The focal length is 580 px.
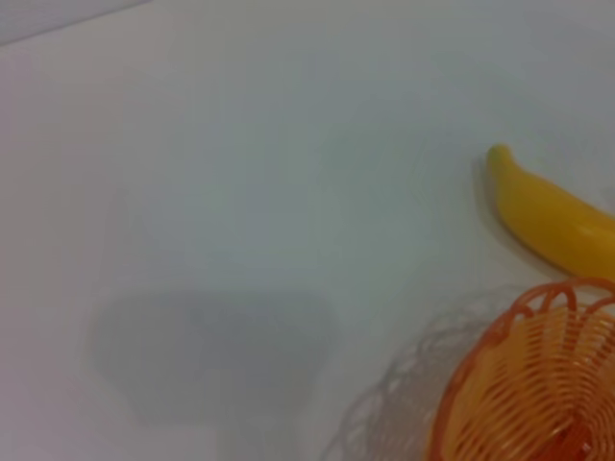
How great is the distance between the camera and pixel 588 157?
1.379ft

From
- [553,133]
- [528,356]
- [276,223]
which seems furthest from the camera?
[553,133]

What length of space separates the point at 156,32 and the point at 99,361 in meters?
0.23

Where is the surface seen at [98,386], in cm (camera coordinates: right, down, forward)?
(-8.0, 6.1, 23.4)

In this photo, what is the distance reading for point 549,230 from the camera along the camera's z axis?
327 mm

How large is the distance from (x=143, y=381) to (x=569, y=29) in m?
0.49

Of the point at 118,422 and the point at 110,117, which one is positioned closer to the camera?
the point at 118,422

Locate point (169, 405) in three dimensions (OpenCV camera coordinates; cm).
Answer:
(-5.3, 6.9, 23.7)

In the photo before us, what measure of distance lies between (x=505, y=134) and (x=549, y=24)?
18.9cm

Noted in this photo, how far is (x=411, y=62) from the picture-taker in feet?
1.44

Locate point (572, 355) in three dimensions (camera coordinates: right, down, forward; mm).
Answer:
(124, 56, 271)

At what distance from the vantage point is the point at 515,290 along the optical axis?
32.3 centimetres

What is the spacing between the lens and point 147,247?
0.919 feet

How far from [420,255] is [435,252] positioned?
0.01 meters

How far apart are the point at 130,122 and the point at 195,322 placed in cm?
13.0

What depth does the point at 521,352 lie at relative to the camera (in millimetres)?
260

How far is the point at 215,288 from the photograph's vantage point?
0.28 m

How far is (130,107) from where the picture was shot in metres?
0.34

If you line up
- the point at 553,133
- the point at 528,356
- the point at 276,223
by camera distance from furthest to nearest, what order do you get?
the point at 553,133 > the point at 276,223 > the point at 528,356

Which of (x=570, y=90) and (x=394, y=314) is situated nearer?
(x=394, y=314)

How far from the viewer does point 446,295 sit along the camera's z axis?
0.31 meters

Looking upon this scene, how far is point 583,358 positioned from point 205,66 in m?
0.27

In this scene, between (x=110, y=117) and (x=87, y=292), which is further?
(x=110, y=117)
